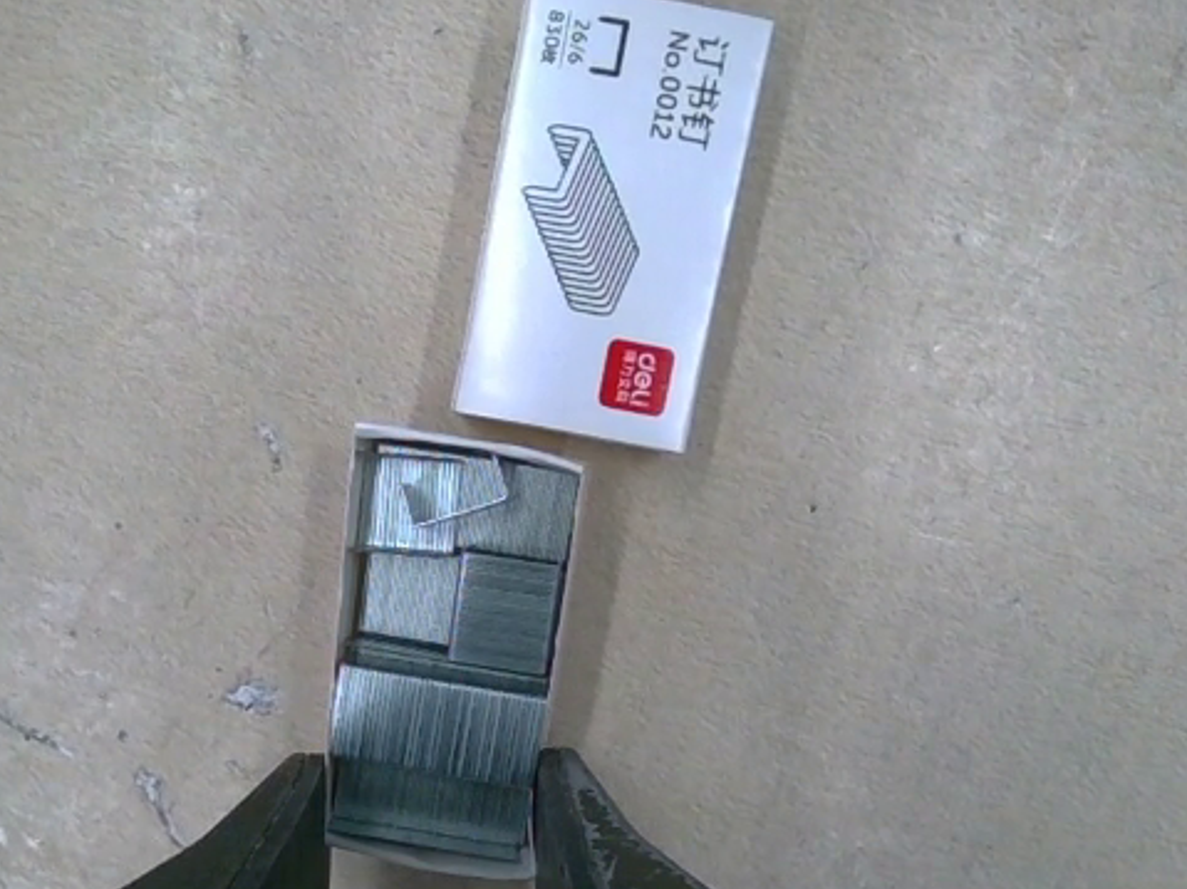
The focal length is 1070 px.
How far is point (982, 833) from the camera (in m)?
0.156
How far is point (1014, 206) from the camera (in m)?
0.146
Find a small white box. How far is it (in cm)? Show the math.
Pixel: (635, 82)
Edge pixels: (495, 194), (727, 236)
Apparent size = sqrt((727 - 495)^2 + (236 - 194)^2) = 236 px
Physical size ≈ 2.9 cm
Distance from the camera = focal length * physical size / apparent size = 1070 * 2.9 / 236 = 13.1 cm
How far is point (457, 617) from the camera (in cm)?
13.7
